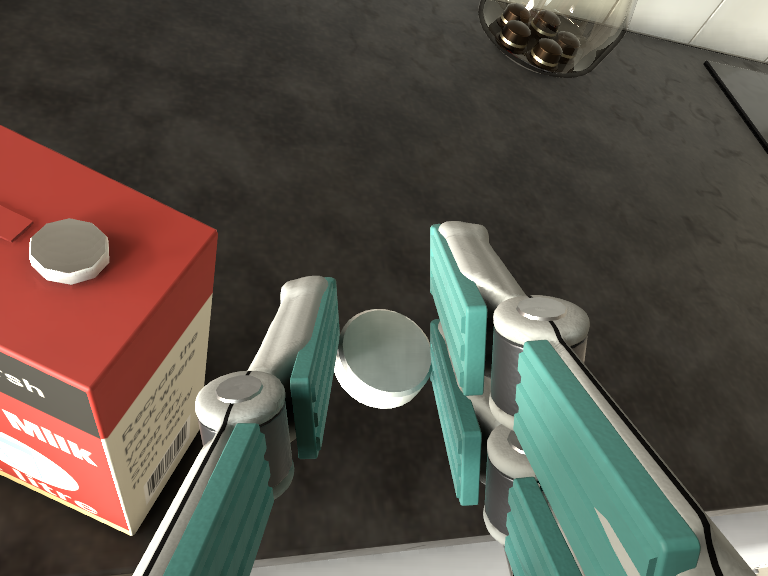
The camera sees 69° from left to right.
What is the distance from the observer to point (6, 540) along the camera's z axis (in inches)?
9.83

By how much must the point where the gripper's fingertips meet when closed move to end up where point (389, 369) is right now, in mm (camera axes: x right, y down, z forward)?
(1, 9, 13)

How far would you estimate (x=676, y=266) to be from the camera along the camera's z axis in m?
0.50

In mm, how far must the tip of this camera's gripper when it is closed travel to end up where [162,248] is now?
74

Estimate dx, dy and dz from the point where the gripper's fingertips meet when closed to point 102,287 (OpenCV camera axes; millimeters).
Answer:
(-75, -12, 19)

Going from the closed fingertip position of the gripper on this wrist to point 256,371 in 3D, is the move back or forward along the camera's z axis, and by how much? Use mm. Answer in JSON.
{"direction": "back", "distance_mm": 29}

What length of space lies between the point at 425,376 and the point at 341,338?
0.02 m

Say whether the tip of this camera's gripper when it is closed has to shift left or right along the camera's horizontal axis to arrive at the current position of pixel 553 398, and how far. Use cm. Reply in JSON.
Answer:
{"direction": "right", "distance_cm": 2.2}

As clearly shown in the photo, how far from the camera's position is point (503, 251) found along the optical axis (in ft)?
1.46

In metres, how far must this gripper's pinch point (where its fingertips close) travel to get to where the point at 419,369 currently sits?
0.02

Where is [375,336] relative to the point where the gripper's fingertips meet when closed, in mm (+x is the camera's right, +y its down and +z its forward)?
(-3, 1, 18)

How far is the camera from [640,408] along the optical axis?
0.40 metres

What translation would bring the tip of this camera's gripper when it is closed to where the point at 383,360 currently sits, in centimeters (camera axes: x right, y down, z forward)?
(0.0, 0.7, 1.4)

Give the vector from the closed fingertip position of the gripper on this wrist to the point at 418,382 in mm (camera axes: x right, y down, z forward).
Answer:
(8, 12, 14)

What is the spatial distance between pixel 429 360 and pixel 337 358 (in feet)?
0.08

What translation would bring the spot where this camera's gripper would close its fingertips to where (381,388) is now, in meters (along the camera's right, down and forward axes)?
(-0.001, 0.013, 0.010)

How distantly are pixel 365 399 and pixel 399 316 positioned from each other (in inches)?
0.98

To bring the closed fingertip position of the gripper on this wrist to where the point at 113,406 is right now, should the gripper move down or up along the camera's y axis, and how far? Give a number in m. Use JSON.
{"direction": "down", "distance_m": 0.020}

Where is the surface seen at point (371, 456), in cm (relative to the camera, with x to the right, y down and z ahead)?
(-0.7, 9.6, 32.0)

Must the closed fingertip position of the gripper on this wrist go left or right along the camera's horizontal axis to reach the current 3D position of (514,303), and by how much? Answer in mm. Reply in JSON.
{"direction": "right", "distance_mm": 21}
